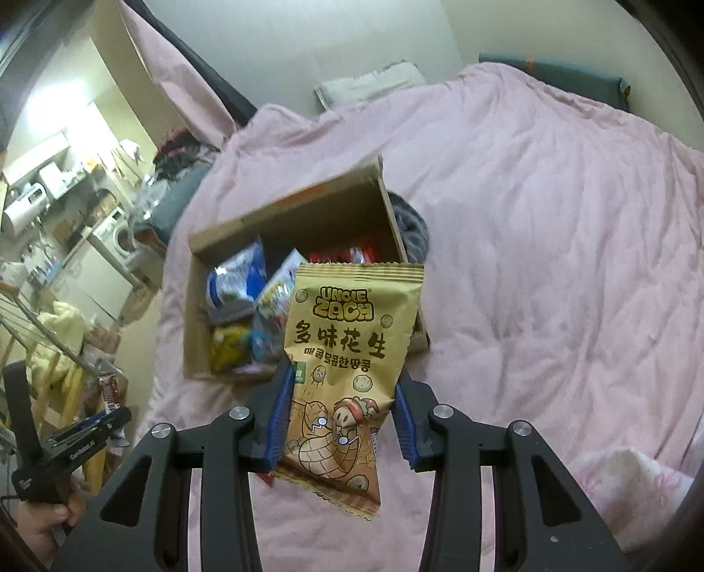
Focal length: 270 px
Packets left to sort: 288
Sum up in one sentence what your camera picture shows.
A gold snack packet is between two gripper fingers, with an open box of packaged goods on a pink-covered bed behind it.
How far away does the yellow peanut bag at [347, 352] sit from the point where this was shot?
10.1 centimeters
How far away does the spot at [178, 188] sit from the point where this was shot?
67.6 centimeters
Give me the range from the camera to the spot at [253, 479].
24.5 centimeters
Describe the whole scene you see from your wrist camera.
A gripper with black and blue fingers is in front of a snack packet, above a bed with a pale pink cover. Behind the packet is an open cardboard box with several packaged items inside. To the left is a cluttered area with a washing machine, and a hand holds another black gripper device with a small packet in it.
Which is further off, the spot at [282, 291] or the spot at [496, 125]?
the spot at [496, 125]
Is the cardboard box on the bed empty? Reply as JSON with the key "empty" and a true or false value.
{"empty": false}
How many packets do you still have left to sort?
288 packets
